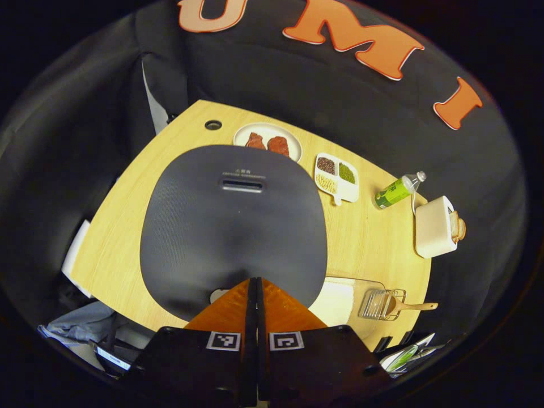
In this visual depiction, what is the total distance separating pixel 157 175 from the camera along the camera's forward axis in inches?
16.02

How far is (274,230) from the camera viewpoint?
0.19 meters

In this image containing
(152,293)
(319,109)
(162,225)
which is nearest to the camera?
(152,293)

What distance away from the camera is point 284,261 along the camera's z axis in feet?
0.58

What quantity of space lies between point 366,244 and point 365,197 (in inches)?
7.12

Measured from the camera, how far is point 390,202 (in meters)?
0.49

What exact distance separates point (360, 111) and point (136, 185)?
0.73 metres

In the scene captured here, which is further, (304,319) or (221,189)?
(221,189)

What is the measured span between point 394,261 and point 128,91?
137.6 cm

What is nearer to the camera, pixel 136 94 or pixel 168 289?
pixel 168 289

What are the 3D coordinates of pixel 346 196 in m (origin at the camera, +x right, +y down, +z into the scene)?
(0.226, -0.026, 0.515)

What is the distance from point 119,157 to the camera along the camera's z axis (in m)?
0.74

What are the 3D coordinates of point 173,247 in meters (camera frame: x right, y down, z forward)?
(-0.092, 0.048, 0.148)

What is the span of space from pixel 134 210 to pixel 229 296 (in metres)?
0.39

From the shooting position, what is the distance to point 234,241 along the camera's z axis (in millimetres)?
170

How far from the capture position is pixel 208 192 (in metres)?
0.18

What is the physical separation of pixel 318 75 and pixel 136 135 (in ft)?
3.43

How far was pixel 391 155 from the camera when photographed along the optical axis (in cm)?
55.2

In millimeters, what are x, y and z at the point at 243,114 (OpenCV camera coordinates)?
(-100, -386, 607)

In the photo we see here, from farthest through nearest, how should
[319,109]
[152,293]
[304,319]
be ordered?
[319,109] > [152,293] > [304,319]

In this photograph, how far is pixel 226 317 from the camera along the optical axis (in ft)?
0.27

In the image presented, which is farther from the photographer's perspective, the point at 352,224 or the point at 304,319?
the point at 352,224

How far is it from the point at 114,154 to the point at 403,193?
1306 mm
